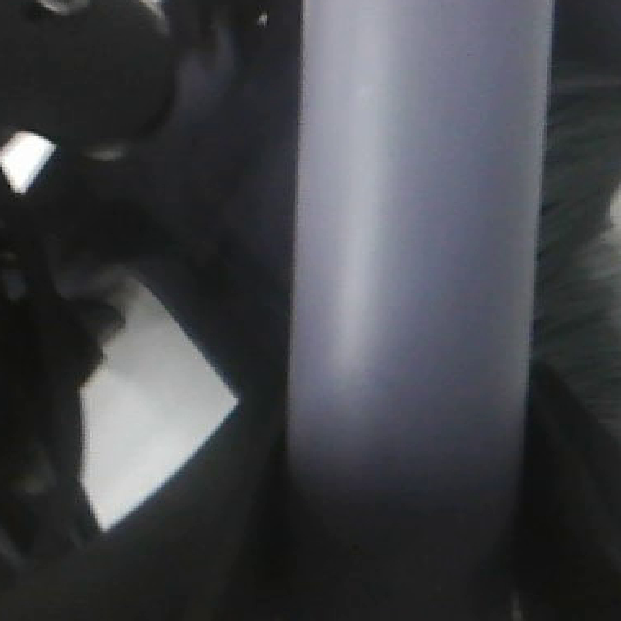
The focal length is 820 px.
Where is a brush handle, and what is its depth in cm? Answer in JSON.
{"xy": [426, 174], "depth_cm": 8.9}
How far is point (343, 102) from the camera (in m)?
0.092
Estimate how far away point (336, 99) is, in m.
0.092
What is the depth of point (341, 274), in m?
0.092
